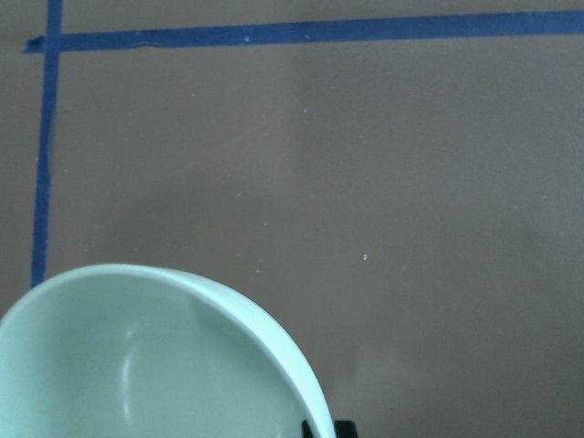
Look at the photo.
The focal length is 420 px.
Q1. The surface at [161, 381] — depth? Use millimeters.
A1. 185 mm

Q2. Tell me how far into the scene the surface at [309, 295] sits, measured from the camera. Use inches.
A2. 7.8 in

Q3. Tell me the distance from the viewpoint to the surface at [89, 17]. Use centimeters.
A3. 22.7 cm

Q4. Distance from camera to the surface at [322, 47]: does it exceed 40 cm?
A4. no

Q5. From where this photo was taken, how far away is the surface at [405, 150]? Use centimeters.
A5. 19.1 cm

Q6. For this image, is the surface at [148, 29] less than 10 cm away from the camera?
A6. no

